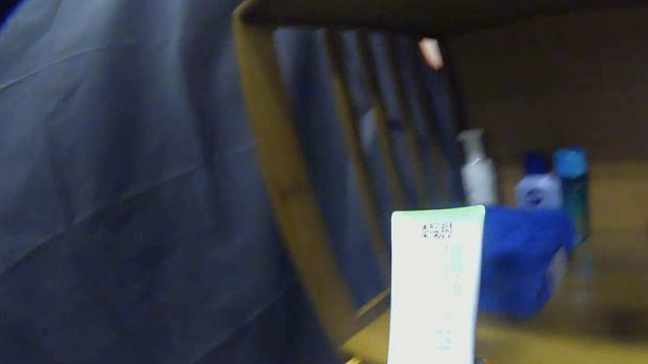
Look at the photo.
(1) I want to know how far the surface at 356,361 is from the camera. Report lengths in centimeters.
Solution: roughly 28.6 cm
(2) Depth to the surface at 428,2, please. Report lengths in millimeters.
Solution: roughly 317 mm
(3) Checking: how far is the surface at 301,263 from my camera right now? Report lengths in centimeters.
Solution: roughly 28.6 cm
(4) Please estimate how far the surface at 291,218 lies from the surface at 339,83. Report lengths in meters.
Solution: roughly 0.163 m
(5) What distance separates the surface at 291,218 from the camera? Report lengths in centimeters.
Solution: roughly 28.8 cm
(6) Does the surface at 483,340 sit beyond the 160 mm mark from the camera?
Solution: yes
